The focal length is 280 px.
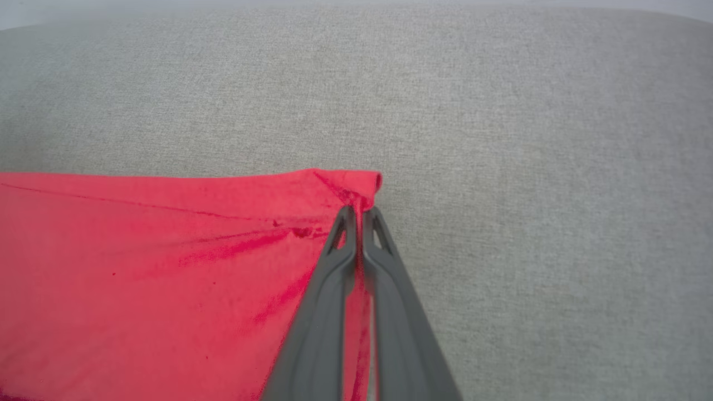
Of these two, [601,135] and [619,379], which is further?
[601,135]

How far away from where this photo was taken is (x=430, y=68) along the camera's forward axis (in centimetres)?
22.0

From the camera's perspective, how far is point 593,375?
14.6cm

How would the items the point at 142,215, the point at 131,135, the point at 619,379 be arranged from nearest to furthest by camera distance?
the point at 619,379, the point at 142,215, the point at 131,135

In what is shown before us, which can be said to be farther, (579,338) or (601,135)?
(601,135)

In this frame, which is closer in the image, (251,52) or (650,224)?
(650,224)

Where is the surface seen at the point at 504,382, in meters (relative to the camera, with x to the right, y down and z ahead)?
(0.084, 0.105, 0.150)

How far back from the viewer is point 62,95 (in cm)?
26.3

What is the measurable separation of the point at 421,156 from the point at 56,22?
1.665ft

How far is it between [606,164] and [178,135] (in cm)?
32.0

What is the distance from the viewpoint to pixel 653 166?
6.95 inches

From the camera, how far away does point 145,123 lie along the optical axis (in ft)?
0.759

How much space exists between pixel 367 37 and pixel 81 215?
277 mm

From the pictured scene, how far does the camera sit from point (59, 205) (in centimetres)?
20.9

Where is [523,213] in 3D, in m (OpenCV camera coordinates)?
(0.109, 0.010, 0.175)

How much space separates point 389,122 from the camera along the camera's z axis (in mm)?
206

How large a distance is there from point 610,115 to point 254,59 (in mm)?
289

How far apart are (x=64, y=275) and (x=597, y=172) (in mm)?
386

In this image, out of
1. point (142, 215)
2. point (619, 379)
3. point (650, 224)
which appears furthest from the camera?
point (142, 215)

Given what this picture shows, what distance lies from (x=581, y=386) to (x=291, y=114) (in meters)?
0.257

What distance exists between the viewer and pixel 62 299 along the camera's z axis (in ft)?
0.613

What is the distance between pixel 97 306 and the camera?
0.184 meters

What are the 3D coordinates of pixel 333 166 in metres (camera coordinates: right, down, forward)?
(-0.016, -0.023, 0.198)
